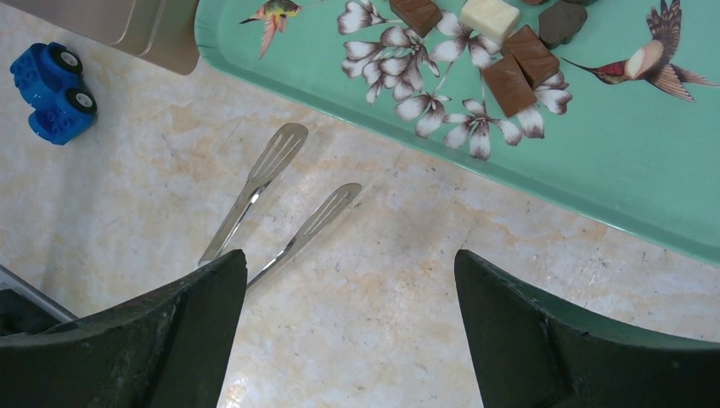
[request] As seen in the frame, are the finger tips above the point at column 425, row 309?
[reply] yes
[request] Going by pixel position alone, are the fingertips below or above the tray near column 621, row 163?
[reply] below
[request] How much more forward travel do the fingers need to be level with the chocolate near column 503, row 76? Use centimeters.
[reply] approx. 13.4 cm
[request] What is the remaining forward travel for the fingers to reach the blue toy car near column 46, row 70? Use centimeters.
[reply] approx. 25.2 cm
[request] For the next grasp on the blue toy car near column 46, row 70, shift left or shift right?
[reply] left
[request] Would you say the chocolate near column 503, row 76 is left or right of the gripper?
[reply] right
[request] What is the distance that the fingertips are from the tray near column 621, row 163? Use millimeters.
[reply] approx. 193 mm
